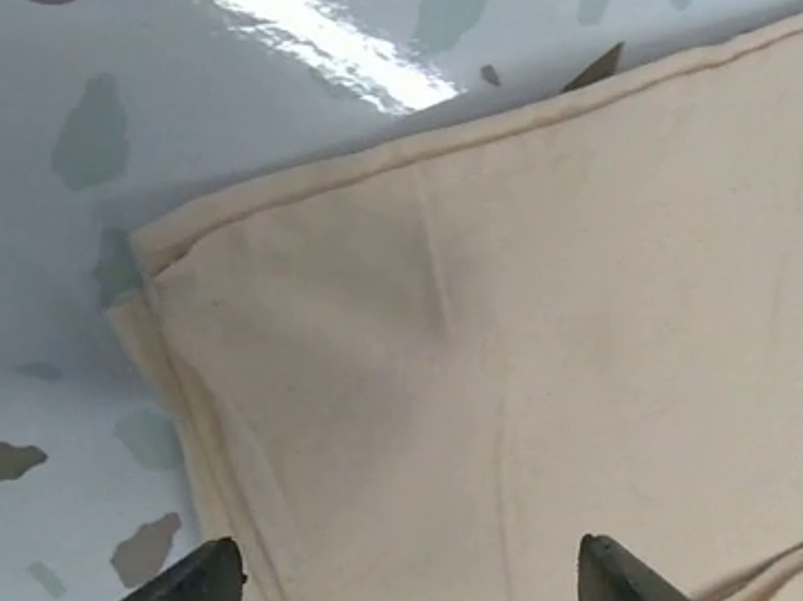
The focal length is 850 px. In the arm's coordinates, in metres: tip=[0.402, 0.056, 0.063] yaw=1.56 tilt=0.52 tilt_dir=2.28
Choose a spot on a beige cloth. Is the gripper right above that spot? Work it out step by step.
Beige cloth: pixel (695, 305)
Going straight down, the gripper lands at: (326, 410)
Offset right in the picture ~ 0.099 m
Offset up in the picture ~ 0.011 m
Picture right, in the arm's axes = (cos(yaw), sin(yaw)) = (cos(1.56), sin(1.56)) = (0.011, 1.000)
Picture up, in the arm's axes = (-sin(yaw), cos(yaw)) = (-1.000, 0.011)
Move = offset right * picture right + offset up * picture up = 0.099 * (0.011, 1.000) + 0.011 * (-1.000, 0.011) = (-0.010, 0.099) m
Goal = tip + move = (0.402, 0.056) + (-0.010, 0.099) = (0.392, 0.155) m
Length of the move = sqrt((-0.010)**2 + 0.099**2) = 0.100 m
Lined up (within 0.02 m)? 0.100 >= 0.02, so no
